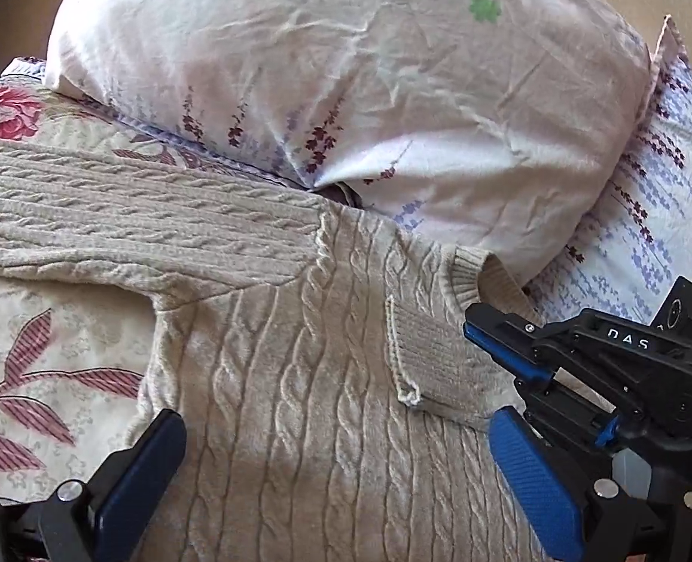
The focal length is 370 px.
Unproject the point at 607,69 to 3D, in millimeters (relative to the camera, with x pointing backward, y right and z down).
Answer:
(-207, 215, -181)

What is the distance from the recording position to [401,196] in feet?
0.881

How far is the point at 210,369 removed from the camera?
13.6 centimetres

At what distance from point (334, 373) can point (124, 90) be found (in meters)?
0.258

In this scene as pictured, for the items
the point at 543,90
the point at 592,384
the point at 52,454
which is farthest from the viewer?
the point at 543,90

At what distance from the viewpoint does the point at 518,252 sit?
10.88 inches

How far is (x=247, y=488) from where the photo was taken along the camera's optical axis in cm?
10.7

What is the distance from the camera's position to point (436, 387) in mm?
194

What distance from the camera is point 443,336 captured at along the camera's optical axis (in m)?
0.245

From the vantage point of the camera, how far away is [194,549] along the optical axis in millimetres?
78

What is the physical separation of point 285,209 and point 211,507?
0.193m

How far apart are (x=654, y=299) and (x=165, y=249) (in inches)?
17.53

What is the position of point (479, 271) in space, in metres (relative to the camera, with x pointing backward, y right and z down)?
(-0.265, 0.101, -0.009)

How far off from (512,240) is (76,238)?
291 millimetres

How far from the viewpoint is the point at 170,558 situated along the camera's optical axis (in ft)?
0.234

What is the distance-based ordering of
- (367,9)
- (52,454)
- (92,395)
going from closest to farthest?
1. (52,454)
2. (92,395)
3. (367,9)

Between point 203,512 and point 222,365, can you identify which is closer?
point 203,512

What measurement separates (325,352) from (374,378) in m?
0.030

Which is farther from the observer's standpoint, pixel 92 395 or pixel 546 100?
pixel 546 100

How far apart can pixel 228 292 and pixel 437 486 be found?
0.131 metres

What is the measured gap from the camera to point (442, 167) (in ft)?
0.788

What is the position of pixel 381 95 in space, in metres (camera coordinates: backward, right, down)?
(-0.221, 0.024, -0.123)

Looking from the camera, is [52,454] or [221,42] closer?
[52,454]
